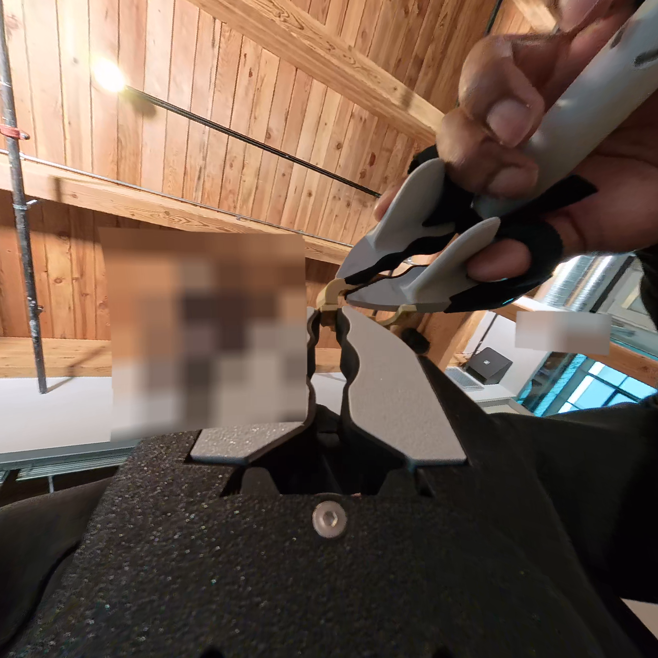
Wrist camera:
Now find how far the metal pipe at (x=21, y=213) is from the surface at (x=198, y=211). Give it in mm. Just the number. 874
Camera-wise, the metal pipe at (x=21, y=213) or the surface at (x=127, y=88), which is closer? metal pipe at (x=21, y=213)
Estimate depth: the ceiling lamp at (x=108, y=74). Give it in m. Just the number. 1.621
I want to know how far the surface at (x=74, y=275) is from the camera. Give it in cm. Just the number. 201.2
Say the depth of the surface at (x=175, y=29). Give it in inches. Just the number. 65.6
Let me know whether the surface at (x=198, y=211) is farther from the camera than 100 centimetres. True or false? True
